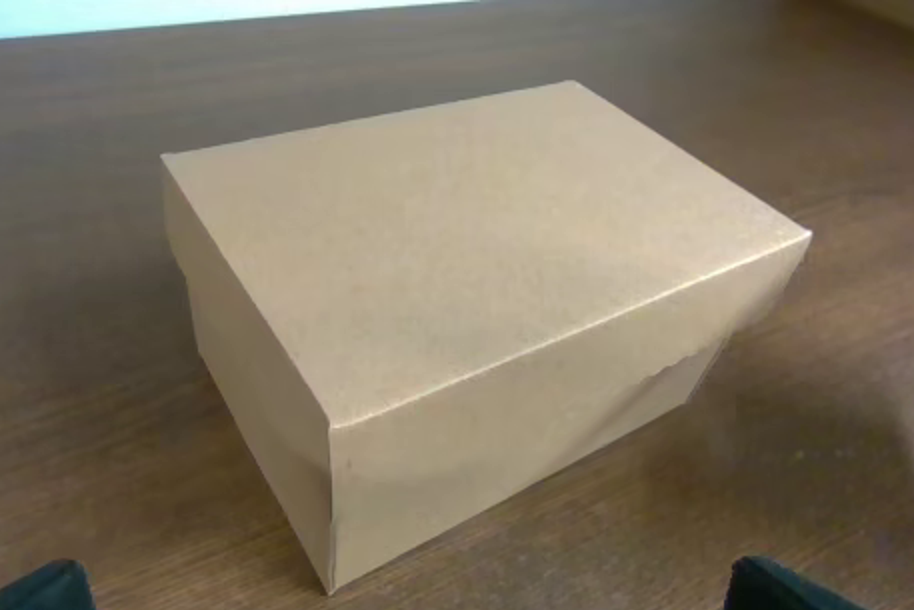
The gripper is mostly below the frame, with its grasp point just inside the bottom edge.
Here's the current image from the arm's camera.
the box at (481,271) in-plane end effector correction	Right 0.020m / up 0.010m
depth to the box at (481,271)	0.198m
